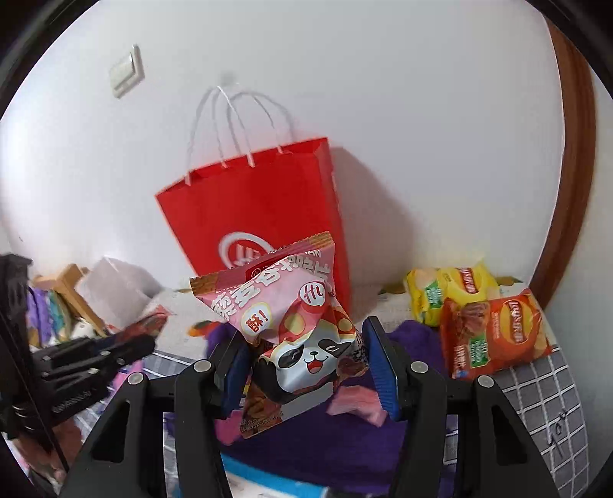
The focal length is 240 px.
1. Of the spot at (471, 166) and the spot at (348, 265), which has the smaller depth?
That's the spot at (471, 166).
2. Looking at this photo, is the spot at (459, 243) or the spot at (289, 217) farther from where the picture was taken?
I'd go with the spot at (459, 243).
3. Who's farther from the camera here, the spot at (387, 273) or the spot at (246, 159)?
I'd go with the spot at (387, 273).
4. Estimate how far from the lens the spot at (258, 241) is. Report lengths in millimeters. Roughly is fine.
It's roughly 281mm from the lens.
